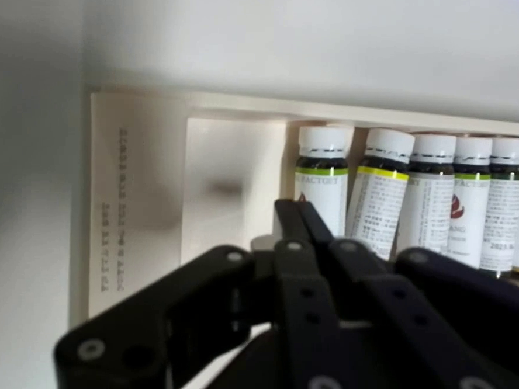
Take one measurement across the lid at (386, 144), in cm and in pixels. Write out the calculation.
Physical size ≈ 2.3 cm
Endpoints: (366, 140), (412, 149)
Size in pixels = sqrt((412 - 366)^2 + (149 - 140)^2) = 47 px
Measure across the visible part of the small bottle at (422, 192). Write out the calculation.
Physical size ≈ 2.5 cm
Endpoints: (406, 191), (452, 196)
Size in pixels = sqrt((452 - 406)^2 + (196 - 191)^2) = 46 px
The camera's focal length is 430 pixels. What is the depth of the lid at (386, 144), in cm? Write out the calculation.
Depth = focal length * physical size / size in pixels = 430 * 2.3 / 47 = 21.0 cm
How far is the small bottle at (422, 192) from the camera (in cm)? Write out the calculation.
Depth = focal length * physical size / size in pixels = 430 * 2.5 / 46 = 23.4 cm
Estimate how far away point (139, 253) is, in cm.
18.3
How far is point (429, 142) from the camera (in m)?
0.229
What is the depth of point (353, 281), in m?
0.108
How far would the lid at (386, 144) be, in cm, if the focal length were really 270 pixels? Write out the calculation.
Depth = focal length * physical size / size in pixels = 270 * 2.3 / 47 = 13.2 cm
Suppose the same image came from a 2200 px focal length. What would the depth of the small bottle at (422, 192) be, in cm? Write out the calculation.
Depth = focal length * physical size / size in pixels = 2200 * 2.5 / 46 = 119.6 cm
